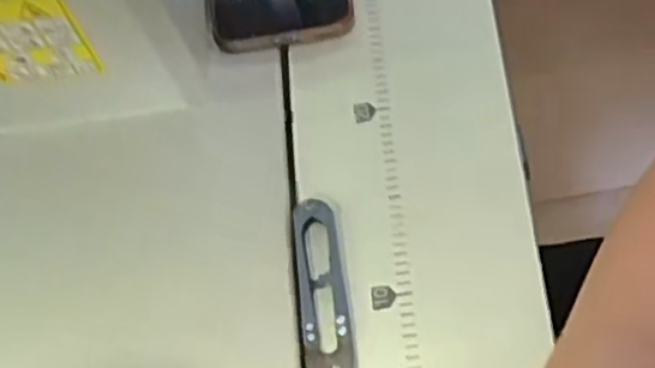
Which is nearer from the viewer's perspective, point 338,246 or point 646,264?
point 646,264

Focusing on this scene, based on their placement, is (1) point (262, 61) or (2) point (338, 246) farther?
(1) point (262, 61)

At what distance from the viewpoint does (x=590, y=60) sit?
1.268m

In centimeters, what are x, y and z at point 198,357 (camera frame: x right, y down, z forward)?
(-5.7, 7.9, 39.4)

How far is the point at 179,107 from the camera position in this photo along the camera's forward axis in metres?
0.447

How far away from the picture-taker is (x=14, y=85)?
0.424 m

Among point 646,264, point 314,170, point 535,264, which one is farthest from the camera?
point 314,170

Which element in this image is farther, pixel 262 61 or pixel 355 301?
pixel 262 61

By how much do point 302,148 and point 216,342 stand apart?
0.340ft

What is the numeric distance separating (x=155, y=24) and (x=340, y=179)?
0.368 feet

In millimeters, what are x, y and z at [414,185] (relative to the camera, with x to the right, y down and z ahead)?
(43, 1, 415)

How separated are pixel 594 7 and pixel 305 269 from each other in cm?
101.1

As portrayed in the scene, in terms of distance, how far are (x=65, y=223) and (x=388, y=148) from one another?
0.162 m

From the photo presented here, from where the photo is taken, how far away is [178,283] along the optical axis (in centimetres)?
41.3

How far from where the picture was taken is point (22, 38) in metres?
0.392

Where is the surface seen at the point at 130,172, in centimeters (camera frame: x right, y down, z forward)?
(-9.7, -0.6, 43.8)

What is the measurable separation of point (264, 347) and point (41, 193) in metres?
0.139

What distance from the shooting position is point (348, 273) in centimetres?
40.2

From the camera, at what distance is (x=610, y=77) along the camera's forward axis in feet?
4.186

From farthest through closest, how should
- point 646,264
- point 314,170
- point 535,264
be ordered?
point 314,170
point 535,264
point 646,264

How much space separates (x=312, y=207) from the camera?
1.353ft

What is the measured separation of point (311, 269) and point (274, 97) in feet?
0.326

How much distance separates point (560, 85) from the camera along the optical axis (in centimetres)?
128.9
